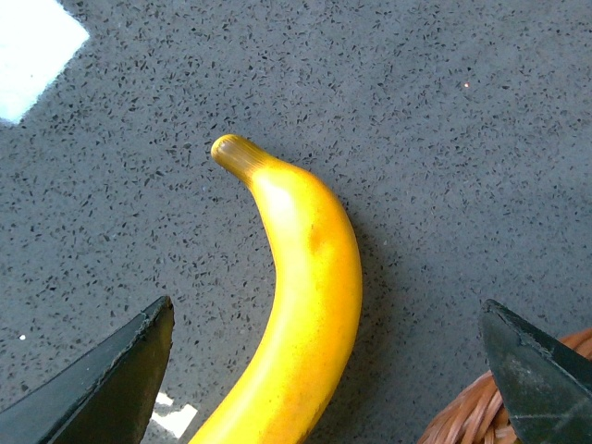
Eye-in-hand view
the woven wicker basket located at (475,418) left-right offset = Right 5.6 centimetres.
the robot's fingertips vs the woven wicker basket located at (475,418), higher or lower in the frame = Higher.
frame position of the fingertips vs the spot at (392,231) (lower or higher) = Lower.
